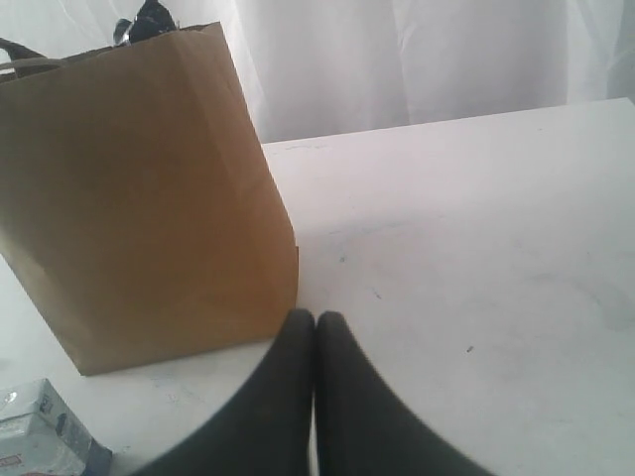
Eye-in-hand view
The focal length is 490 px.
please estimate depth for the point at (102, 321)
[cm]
~42.6 cm
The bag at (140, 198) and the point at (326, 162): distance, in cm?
~40.4 cm
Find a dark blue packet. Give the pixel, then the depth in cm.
I can't find the dark blue packet in this picture.
